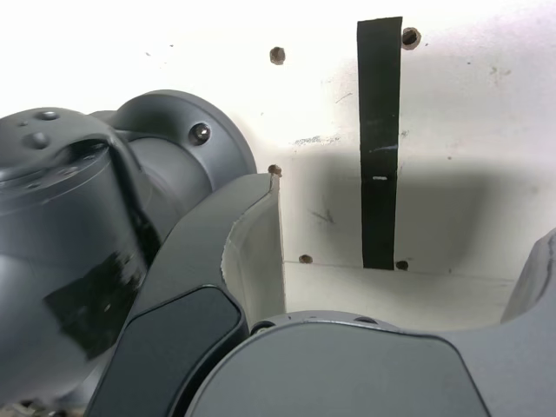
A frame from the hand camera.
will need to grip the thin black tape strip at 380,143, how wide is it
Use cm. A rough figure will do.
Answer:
2cm
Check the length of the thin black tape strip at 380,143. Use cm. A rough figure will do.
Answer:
15cm
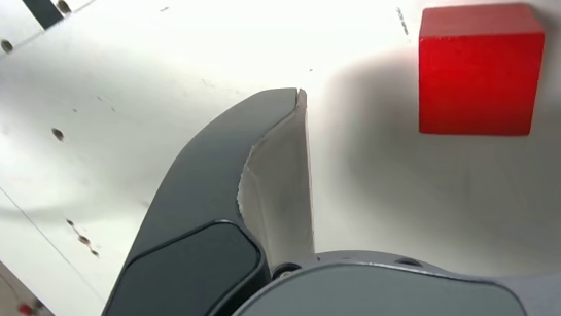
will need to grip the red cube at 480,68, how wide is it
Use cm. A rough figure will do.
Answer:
4cm
